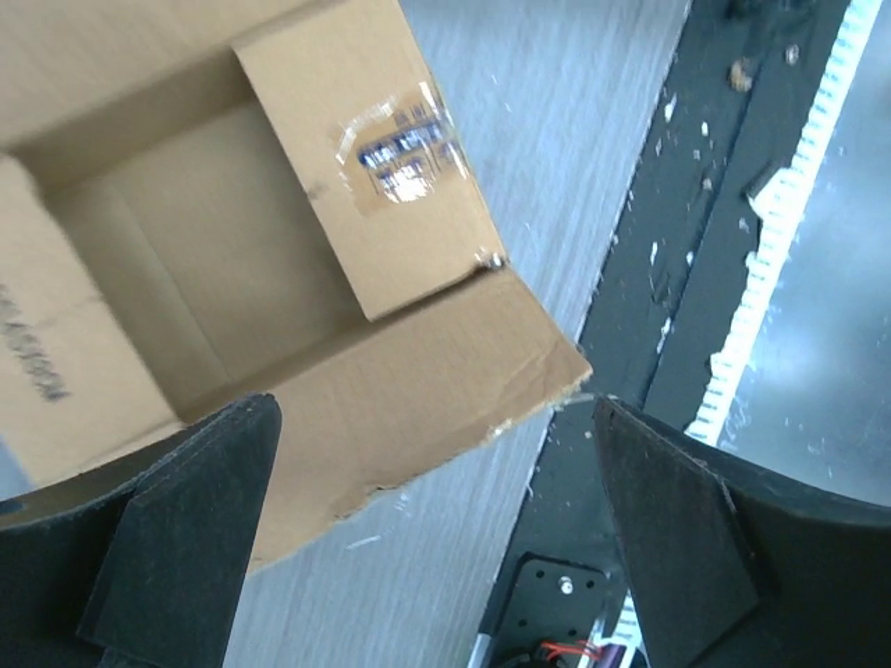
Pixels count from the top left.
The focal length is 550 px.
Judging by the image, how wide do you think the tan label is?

It measures about 55 mm.

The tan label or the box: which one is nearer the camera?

The tan label.

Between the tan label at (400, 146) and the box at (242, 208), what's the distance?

My estimate is 129 mm.

